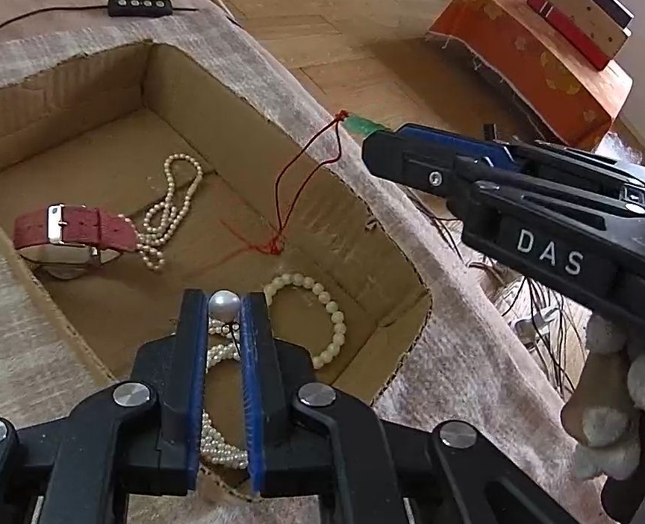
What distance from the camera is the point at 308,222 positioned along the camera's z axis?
0.303 metres

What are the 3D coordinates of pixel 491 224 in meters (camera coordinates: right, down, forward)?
(0.048, -0.009, 0.123)

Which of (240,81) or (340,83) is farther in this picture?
(340,83)

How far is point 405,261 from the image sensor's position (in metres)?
0.272

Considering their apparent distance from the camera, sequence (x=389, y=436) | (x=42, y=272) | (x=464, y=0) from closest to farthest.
(x=389, y=436) → (x=42, y=272) → (x=464, y=0)

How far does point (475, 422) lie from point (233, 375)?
187mm

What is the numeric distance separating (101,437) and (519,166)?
16.8cm

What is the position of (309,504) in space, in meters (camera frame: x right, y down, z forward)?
(0.000, 0.136, 0.233)

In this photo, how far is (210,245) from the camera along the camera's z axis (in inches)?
11.20

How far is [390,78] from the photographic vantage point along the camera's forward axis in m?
1.223

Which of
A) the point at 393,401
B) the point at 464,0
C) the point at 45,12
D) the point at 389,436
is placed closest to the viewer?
the point at 389,436

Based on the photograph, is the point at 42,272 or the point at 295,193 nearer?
the point at 42,272

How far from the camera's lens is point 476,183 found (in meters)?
0.127

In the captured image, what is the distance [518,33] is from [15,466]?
1609 mm

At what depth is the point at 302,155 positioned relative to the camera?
0.281m

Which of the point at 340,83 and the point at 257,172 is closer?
the point at 257,172

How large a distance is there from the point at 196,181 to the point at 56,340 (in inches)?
5.57

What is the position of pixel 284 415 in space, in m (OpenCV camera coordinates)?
(-0.006, 0.029, 0.084)

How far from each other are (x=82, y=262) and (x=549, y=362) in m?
0.937

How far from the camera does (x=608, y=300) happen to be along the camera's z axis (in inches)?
3.83

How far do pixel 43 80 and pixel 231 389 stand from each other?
0.216 metres

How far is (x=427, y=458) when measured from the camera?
0.076 meters

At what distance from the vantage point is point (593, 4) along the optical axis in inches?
52.05
